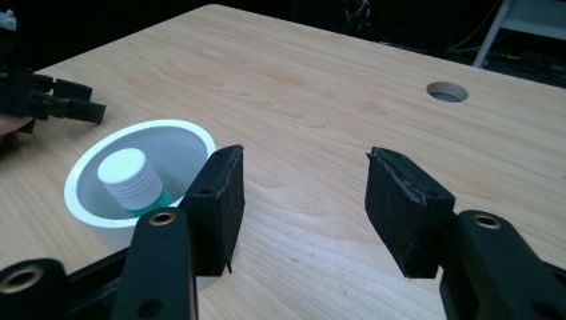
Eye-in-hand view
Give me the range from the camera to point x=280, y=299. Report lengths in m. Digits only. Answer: 0.203
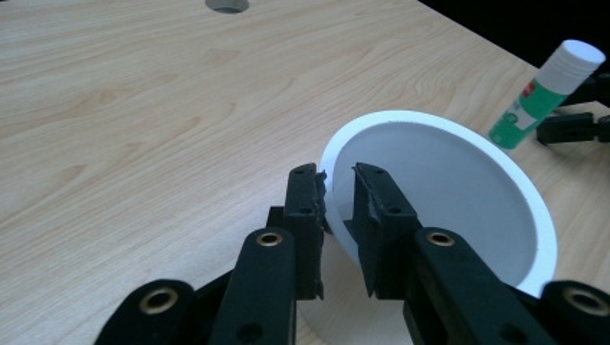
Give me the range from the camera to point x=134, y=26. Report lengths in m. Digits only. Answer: 0.309
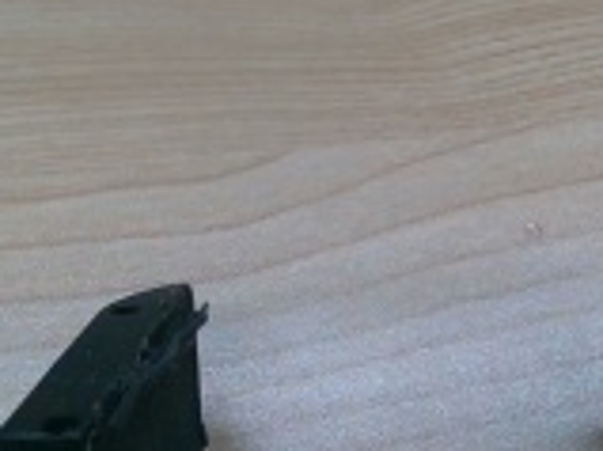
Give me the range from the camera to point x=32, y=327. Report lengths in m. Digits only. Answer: 0.120
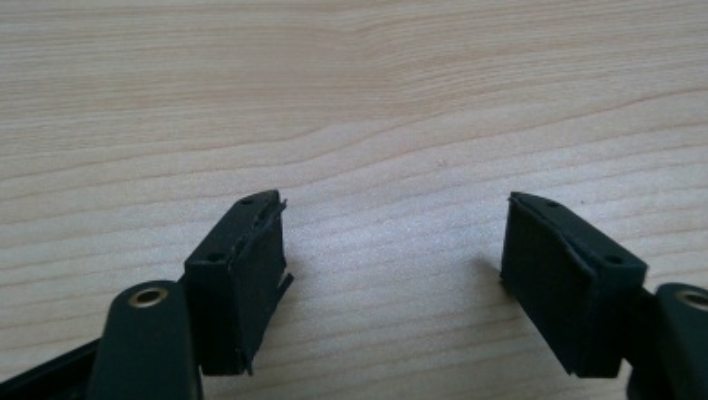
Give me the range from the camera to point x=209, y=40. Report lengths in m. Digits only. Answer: 0.156
